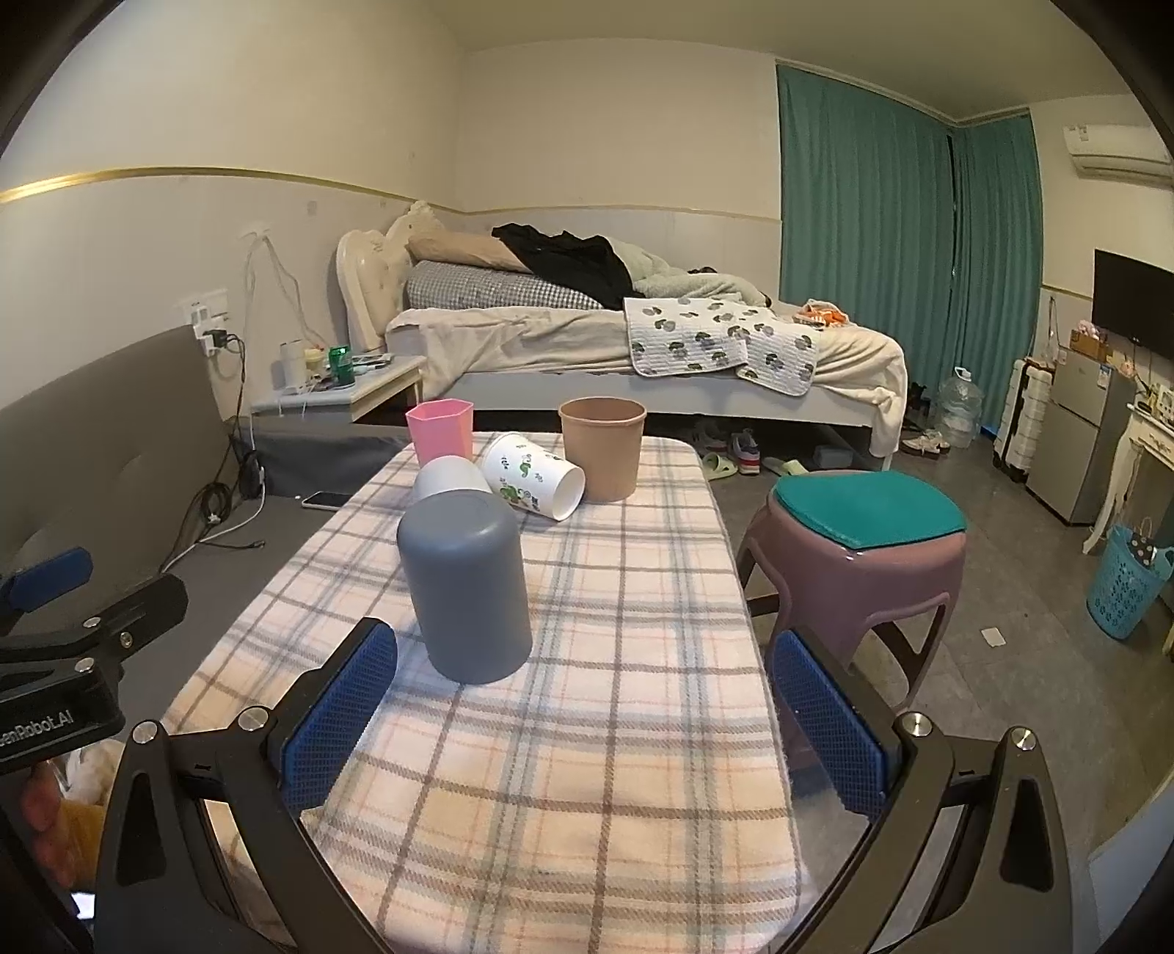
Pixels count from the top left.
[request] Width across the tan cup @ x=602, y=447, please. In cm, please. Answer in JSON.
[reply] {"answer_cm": 7.5}
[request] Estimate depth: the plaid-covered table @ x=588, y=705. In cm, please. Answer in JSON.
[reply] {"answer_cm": 23.8}
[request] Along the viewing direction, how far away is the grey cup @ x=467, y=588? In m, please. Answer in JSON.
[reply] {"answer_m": 0.222}
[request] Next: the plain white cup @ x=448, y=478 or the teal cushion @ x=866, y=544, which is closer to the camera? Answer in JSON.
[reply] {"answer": "plain white cup"}
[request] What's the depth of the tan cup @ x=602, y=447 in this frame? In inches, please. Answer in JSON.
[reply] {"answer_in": 16.7}
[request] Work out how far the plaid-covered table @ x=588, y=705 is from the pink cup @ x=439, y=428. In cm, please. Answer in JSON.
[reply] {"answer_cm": 28.9}
